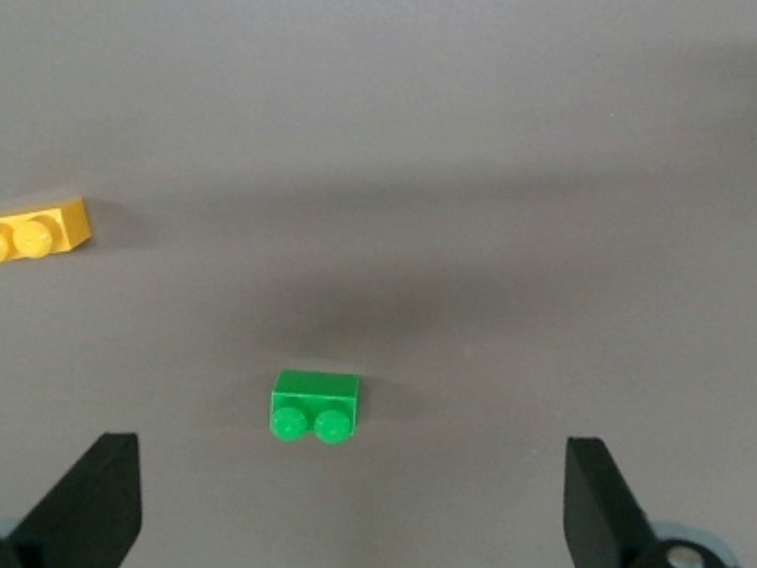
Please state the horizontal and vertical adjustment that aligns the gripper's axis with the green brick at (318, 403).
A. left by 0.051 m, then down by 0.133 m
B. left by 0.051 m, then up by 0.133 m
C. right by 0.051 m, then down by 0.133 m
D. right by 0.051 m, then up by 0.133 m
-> A
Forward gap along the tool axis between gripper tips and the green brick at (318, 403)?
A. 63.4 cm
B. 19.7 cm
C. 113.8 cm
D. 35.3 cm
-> D
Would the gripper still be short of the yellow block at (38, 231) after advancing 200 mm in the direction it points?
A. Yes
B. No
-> A
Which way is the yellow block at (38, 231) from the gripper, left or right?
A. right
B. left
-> B
